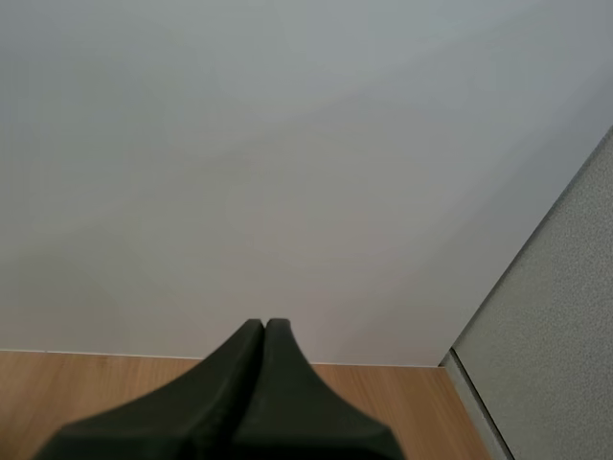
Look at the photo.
Q1. i need the depth for the surface at (344, 370)
Measure in cm.
A1. About 59.5 cm.

Q2. Work out how far the surface at (487, 161) is from the camera's viewpoint. Measure in cm.
A2. Around 41.4 cm.

Q3. If you measured straight from the surface at (487, 161) to the surface at (381, 160) with a ruler, what would you get in cm?
A3. It's about 12.3 cm.

Q4. Looking at this photo, would you say the surface at (145, 93) is nearer to the camera than the surface at (459, 378)? Reply YES or NO.
A4. YES

